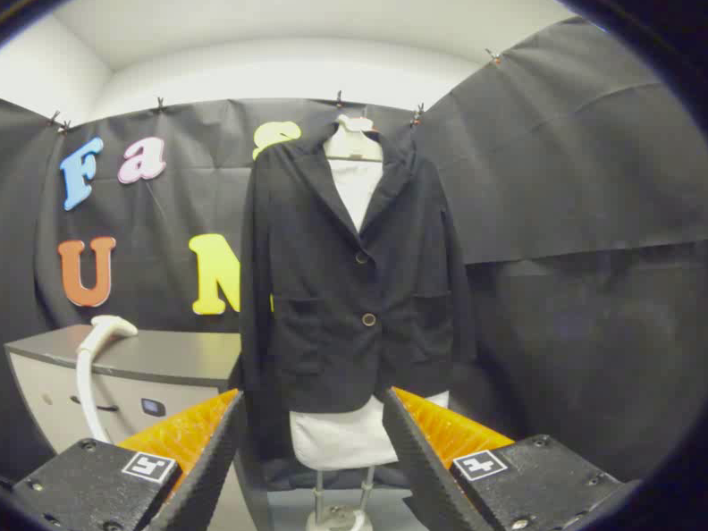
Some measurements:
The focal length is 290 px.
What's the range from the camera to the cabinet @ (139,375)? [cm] It's roughly 30.8 centimeters from the lens.
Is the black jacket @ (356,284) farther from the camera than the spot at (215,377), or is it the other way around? That would be the black jacket @ (356,284).
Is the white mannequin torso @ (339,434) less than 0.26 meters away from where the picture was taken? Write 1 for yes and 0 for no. 0
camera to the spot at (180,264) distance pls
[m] 0.890 meters from the camera.
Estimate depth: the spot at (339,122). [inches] It's 23.8 inches away.
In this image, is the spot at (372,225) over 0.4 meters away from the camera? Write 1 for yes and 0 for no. 1
